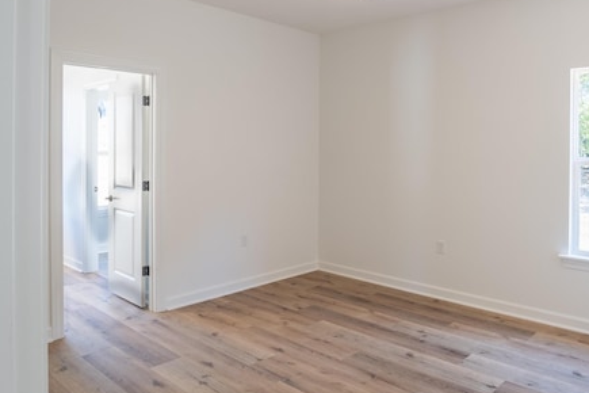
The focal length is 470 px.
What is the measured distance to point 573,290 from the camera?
360cm

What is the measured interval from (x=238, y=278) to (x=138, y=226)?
3.62 feet

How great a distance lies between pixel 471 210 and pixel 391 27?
78.9 inches

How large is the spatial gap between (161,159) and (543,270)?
3.36m

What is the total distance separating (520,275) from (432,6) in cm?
252

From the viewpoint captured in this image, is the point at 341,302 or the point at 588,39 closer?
the point at 588,39

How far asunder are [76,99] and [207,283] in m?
2.89

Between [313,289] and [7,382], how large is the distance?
165 inches

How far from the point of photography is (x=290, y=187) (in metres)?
5.27

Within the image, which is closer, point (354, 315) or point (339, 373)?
point (339, 373)

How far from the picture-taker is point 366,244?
16.6ft

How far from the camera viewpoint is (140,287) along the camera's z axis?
436 centimetres

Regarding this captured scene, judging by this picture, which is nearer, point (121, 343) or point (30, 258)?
point (30, 258)

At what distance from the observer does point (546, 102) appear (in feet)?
11.8

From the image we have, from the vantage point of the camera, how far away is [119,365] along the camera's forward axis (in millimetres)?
3269

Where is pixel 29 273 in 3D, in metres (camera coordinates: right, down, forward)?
(-0.39, 0.11, 0.74)

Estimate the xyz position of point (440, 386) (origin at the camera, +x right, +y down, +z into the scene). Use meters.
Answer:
(0.89, 1.14, 2.84)

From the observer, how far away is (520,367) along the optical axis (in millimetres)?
3040

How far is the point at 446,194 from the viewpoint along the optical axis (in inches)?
171

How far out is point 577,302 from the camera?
3.58m

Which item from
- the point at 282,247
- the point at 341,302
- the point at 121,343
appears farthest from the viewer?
the point at 282,247

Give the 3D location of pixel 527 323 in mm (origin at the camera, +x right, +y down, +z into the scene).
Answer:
(1918, 1036, 3776)

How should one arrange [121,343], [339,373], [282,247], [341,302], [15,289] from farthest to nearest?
[282,247]
[341,302]
[121,343]
[339,373]
[15,289]
